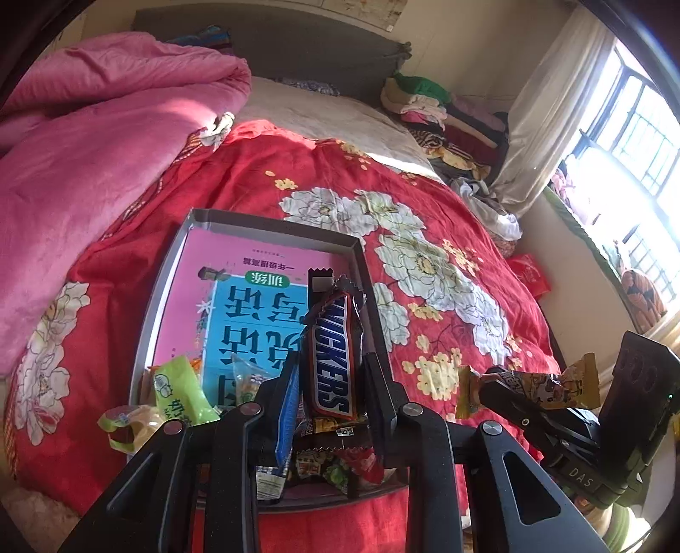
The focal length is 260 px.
deeper object, the spot at (403, 397) vs the spot at (559, 283): The spot at (559, 283)
camera depth of the spot at (291, 249): 0.328 metres
lens-to-spot at (197, 223) distance: 0.285 metres
depth at the spot at (323, 307): 0.116 metres
